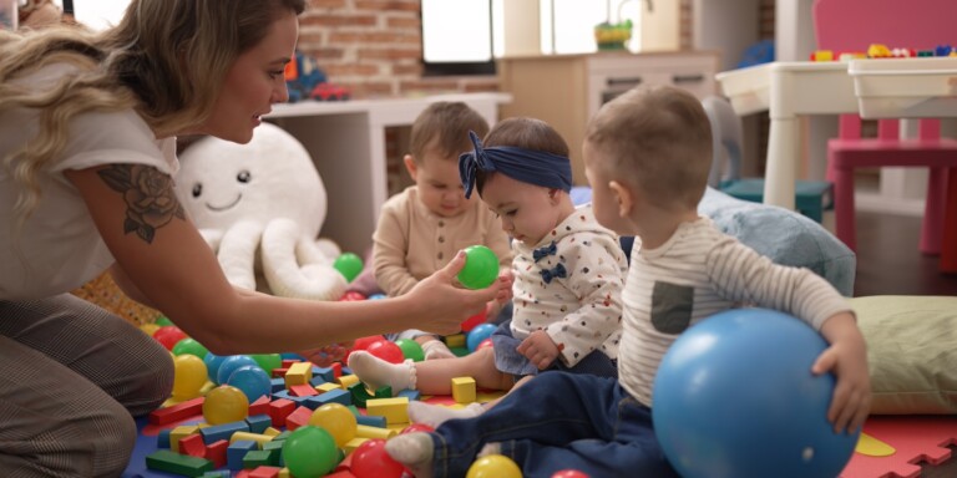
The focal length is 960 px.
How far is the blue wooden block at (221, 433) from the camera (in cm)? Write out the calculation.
Edges: (202, 436), (248, 425)
True span ≈ 9.7 cm
Apparent span = √((248 - 202)² + (436 - 425)²) = 47 px
Depth = focal length × true span / apparent span = 960 × 9.7 / 47 = 198.1 cm
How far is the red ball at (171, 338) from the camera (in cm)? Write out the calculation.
Edges: (159, 327), (177, 343)
True span ≈ 6.9 cm
Apparent span = √((177 - 159)² + (343 - 327)²) = 24 px
Depth = focal length × true span / apparent span = 960 × 6.9 / 24 = 276.0 cm
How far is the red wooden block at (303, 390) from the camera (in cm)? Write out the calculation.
Edges: (289, 393), (317, 390)
True span ≈ 6.6 cm
Apparent span = √((317 - 289)² + (393 - 390)²) = 28 px
Depth = focal length × true span / apparent span = 960 × 6.6 / 28 = 226.3 cm
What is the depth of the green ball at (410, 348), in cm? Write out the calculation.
Edges: (396, 340), (424, 359)
True span ≈ 8.9 cm
Apparent span = √((424 - 396)² + (359 - 340)²) = 34 px
Depth = focal length × true span / apparent span = 960 × 8.9 / 34 = 251.3 cm
